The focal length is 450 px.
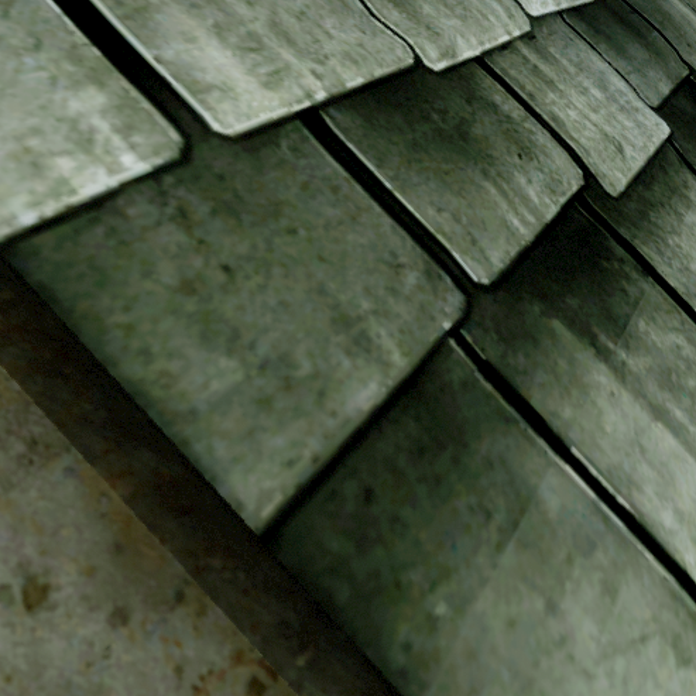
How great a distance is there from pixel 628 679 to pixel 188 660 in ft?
2.38

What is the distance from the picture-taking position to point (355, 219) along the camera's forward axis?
89 centimetres

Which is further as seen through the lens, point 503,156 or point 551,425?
point 503,156

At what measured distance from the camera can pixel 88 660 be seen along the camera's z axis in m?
0.39

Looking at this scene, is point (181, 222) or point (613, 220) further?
point (613, 220)

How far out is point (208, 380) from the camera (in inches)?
25.7

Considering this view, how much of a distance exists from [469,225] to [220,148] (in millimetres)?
545

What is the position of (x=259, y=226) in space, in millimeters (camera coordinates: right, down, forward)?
(-157, -215, 797)

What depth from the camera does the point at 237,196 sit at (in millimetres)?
805

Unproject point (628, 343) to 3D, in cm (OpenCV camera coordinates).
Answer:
(68, -1, 108)

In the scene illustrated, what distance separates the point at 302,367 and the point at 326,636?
1.20 ft

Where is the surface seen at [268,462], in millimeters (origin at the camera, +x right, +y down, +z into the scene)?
(-112, 161, 642)

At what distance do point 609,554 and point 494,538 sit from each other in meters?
0.25

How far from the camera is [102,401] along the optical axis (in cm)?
47

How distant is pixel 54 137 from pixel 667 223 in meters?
1.61

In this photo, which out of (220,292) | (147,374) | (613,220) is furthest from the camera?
(613,220)

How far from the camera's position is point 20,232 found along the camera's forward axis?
0.63m

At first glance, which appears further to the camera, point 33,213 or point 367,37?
point 367,37

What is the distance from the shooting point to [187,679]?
41cm

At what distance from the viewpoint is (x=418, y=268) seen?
35.3 inches

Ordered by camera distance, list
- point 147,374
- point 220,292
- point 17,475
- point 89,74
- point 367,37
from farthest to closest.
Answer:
1. point 367,37
2. point 89,74
3. point 220,292
4. point 147,374
5. point 17,475

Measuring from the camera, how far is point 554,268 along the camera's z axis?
1088 mm

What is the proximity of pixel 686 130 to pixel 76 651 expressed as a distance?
2344mm
